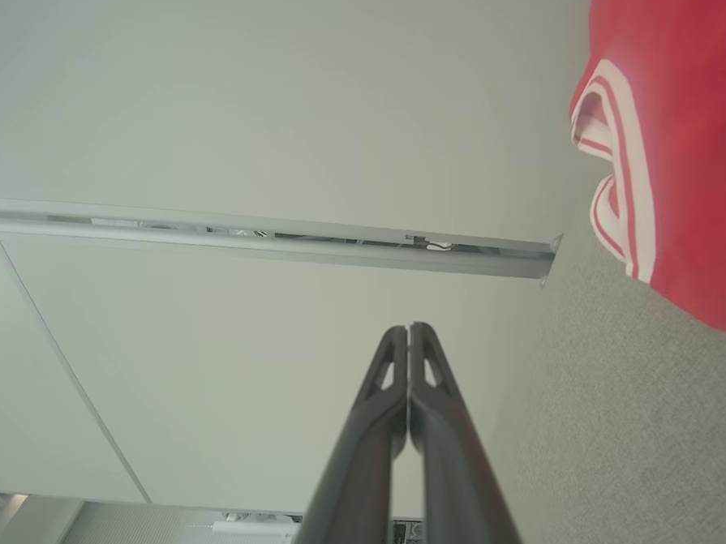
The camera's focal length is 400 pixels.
Pick the farther one: the red cloth near (706, 139) or point (293, 82). Answer in a sentence.
Answer: Of the red cloth near (706, 139) and point (293, 82), the camera is farther from point (293, 82).
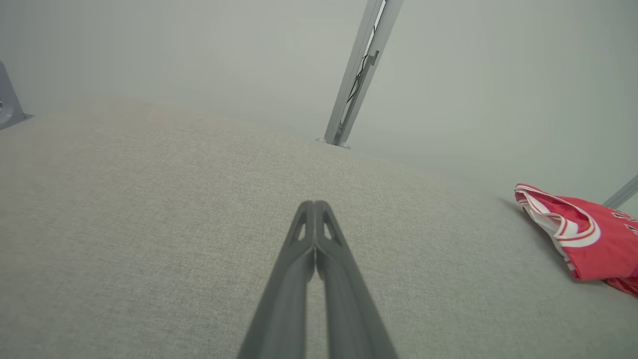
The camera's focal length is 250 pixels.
Pick the farther one: the garment near (583, 239) or point (84, 15). Answer in a sentence.
Answer: Of the garment near (583, 239) and point (84, 15), the camera is farther from point (84, 15).
